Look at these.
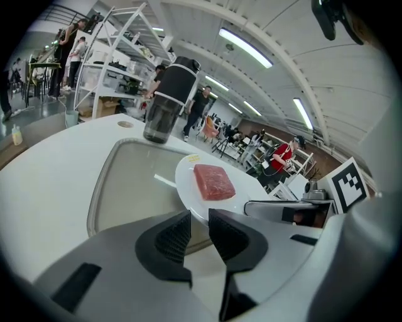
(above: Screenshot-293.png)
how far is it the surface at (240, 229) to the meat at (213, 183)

83 mm

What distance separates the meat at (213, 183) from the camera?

142 mm

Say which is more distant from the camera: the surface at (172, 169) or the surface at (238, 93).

the surface at (238, 93)

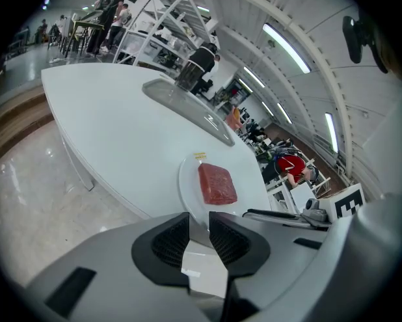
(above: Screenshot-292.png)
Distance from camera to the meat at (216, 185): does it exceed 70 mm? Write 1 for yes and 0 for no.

1

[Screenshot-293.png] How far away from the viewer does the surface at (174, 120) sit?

266 mm

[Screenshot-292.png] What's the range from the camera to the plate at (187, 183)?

132 mm

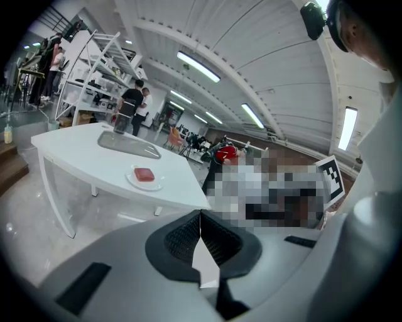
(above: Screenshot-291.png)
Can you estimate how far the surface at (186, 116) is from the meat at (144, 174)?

4861 mm

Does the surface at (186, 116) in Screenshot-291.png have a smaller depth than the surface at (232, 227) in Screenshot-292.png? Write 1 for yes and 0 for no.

0

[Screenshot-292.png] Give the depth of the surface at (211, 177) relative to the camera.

142 mm

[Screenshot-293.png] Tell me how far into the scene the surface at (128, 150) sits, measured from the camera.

187 mm

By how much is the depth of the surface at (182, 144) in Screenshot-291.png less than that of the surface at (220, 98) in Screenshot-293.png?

633 mm

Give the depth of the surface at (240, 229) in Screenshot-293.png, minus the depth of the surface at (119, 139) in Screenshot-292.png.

-43 mm

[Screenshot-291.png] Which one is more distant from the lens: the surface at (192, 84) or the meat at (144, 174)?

the surface at (192, 84)

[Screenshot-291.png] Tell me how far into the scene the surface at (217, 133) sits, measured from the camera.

5054 mm

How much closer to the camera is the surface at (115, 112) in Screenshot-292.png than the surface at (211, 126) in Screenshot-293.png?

3335 mm

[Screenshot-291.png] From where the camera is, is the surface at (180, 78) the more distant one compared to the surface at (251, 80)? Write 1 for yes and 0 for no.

1

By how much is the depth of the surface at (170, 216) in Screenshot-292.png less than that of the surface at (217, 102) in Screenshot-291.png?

3598 mm

